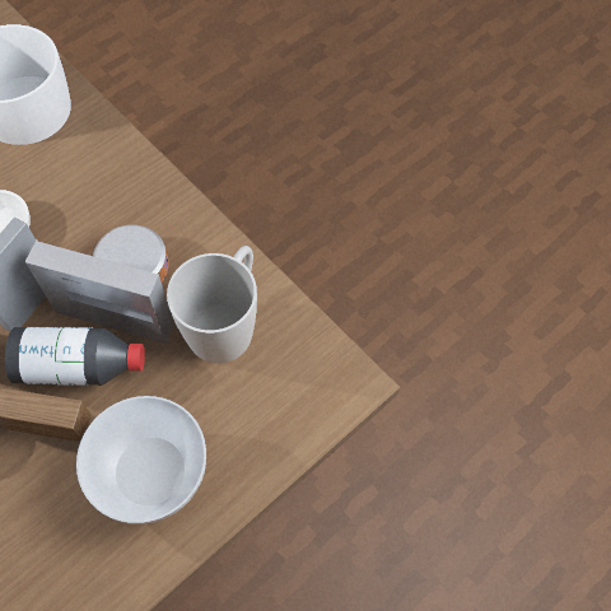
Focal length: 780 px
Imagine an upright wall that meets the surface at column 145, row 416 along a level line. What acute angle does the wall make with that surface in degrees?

30

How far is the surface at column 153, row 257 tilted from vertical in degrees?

88

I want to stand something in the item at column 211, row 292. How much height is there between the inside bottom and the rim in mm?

98

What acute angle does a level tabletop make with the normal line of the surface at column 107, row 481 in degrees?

41

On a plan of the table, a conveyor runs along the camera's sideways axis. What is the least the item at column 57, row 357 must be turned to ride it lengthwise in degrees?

1

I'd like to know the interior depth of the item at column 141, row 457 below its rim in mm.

54

